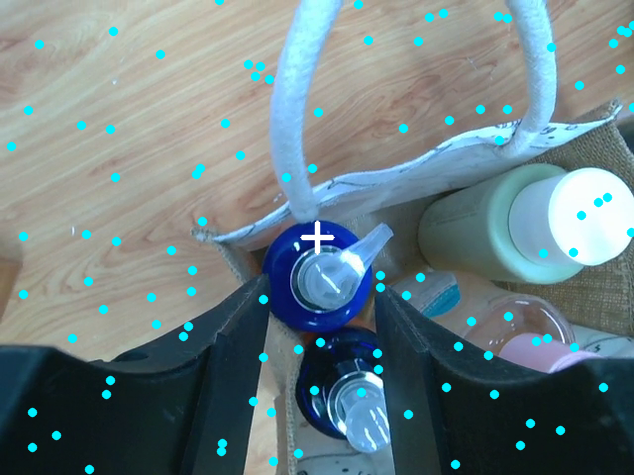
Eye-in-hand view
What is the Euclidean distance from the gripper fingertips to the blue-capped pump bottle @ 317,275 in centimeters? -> 0.6 centimeters
